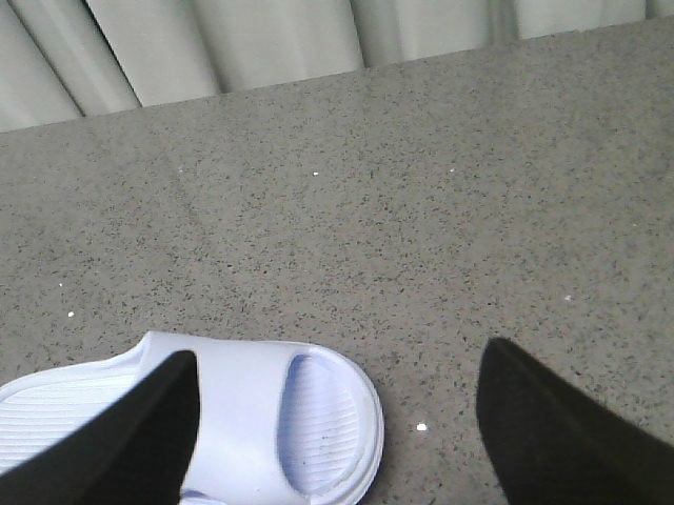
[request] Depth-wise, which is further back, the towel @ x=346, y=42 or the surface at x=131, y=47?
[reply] Towel not visible.
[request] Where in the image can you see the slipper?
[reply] x=263, y=410
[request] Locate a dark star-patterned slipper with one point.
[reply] Not in frame.
